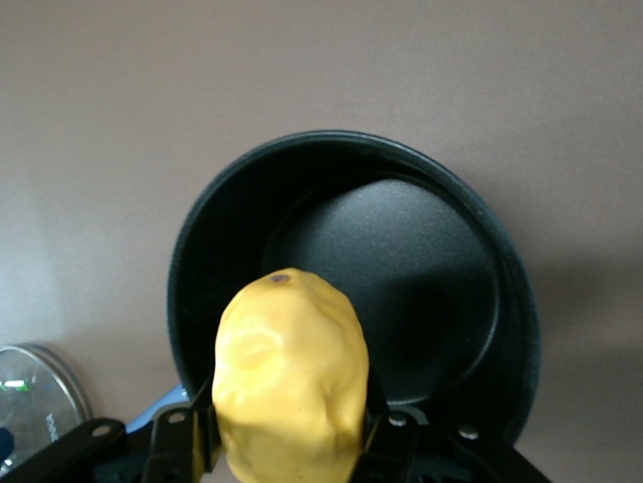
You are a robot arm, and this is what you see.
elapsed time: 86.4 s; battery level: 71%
### Roughly how far is the potato at <289, 372> from the empty pot at <402, 272> in the actual scene?
Approx. 0.108 meters

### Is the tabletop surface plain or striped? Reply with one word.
Plain

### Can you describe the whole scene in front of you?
I'm looking down at a round, dark pot on a plain brownish-grey surface. My black gripper is holding a lumpy yellow object, which looks like a potato, over the near edge of the pot. Part of a clear, round container is visible at the lower left.

### Estimate depth: the spot at pixel <243, 411>.
Approx. 0.112 meters

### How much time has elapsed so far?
86.4 s

### camera to the empty pot at <402, 272> longer than camera to the potato at <289, 372>?
Yes

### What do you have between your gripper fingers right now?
A yellow, potato-like object

